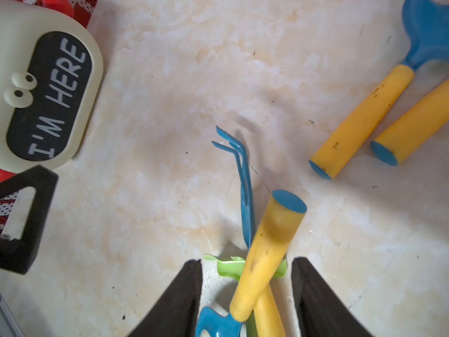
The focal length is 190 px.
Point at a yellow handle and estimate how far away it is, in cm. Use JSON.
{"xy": [334, 154], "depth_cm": 16.2}
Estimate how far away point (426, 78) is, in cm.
16.5
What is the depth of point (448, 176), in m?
0.15
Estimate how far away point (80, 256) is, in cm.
27.8
